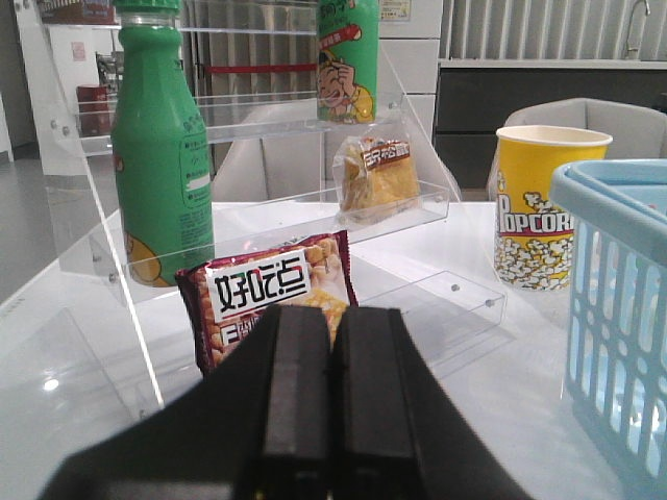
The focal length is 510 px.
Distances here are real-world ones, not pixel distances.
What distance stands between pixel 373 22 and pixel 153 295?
34.0 cm

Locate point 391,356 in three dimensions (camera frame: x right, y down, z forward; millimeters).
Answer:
(10, 24, 93)

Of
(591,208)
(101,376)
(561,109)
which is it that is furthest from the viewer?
(561,109)

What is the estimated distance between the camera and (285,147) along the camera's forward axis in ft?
3.45

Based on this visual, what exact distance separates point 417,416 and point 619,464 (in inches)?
13.51

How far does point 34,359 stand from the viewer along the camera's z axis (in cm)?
46.7

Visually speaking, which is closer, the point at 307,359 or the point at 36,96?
the point at 307,359

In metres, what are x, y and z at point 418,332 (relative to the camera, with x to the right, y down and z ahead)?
(0.084, 0.107, 0.514)

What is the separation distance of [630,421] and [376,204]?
0.881 ft

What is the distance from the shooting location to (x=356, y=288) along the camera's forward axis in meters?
0.61

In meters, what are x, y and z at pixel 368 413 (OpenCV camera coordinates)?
(0.005, 0.028, 0.077)

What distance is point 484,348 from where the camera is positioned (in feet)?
1.61

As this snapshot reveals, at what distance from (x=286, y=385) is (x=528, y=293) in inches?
22.45

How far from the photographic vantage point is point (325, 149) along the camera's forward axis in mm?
1095

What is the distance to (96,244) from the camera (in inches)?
15.19

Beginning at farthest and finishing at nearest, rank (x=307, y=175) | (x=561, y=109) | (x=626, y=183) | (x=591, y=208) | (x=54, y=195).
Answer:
1. (x=561, y=109)
2. (x=307, y=175)
3. (x=54, y=195)
4. (x=626, y=183)
5. (x=591, y=208)

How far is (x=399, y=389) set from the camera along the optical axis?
0.08 metres

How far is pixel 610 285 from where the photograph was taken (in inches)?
13.11

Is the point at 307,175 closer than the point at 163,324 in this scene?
No

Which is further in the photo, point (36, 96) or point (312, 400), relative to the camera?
point (36, 96)

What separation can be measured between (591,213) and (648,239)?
5.2cm

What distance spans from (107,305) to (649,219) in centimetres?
51.6

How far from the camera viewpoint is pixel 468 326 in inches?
20.73
